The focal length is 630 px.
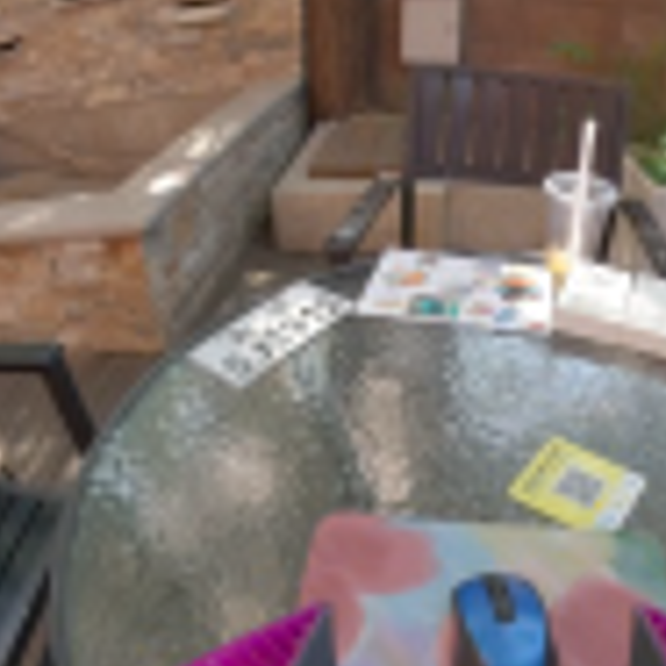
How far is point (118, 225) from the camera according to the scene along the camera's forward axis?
170.9cm

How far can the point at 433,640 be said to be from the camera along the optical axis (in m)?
0.360

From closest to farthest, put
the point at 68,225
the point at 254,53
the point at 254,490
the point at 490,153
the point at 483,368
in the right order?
the point at 254,490
the point at 483,368
the point at 490,153
the point at 68,225
the point at 254,53

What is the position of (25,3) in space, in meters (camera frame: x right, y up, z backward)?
(-2.046, 2.021, -3.080)

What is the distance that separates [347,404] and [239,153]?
201.6 centimetres

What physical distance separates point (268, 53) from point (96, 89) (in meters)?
1.098

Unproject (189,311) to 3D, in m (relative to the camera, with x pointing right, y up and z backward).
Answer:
(-0.491, 0.078, -2.094)

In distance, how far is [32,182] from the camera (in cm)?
354.0

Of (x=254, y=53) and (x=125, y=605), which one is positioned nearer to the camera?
(x=125, y=605)

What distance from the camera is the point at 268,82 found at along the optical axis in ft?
10.328

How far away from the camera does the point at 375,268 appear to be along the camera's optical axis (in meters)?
0.763

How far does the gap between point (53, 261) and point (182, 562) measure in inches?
64.12

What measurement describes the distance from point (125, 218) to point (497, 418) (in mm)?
1472

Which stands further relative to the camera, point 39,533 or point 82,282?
point 82,282

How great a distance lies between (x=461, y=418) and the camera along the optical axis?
0.533m

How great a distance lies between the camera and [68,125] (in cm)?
349.3

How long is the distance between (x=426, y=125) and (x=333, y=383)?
903 mm

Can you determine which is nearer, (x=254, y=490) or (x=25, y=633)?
(x=254, y=490)

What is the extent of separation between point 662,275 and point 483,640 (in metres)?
0.754

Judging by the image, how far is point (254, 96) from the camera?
286.7cm

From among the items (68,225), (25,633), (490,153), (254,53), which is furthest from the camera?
(254,53)

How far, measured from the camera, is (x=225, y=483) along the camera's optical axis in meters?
0.492

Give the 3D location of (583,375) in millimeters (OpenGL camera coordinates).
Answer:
(239, -40, -567)
